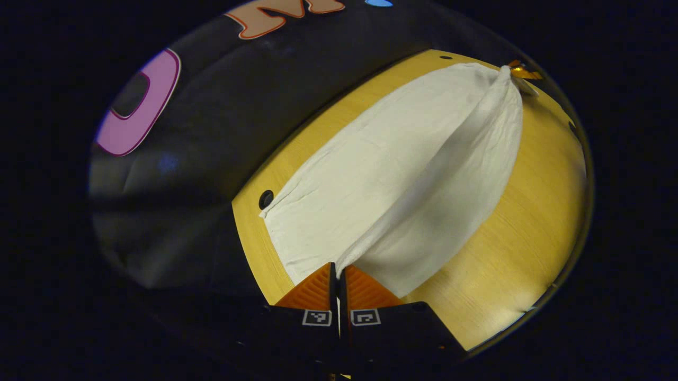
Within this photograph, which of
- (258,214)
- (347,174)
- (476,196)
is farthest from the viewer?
(258,214)

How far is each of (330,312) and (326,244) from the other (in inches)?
7.81

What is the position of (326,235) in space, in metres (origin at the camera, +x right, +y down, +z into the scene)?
(-0.020, 0.078, 0.272)

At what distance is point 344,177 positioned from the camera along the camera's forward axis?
11.75 inches

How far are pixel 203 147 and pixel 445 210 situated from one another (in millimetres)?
522

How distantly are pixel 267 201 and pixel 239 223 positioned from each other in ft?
0.485

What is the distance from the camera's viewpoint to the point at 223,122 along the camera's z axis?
30.6cm

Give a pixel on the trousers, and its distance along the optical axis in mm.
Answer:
(371, 185), 265 mm

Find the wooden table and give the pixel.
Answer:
(508, 264)

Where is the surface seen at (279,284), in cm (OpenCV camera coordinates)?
(-12.0, 21.1, 28.7)

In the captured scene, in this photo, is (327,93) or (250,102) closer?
(250,102)

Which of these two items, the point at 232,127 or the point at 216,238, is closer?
the point at 232,127

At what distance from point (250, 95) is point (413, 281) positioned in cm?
50.8

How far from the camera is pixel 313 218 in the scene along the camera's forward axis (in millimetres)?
299

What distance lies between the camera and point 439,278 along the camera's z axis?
0.162 metres

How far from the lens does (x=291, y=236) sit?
30.9 centimetres

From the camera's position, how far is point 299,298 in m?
0.083

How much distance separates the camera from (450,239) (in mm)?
171

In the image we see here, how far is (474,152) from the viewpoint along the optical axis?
7.30 inches
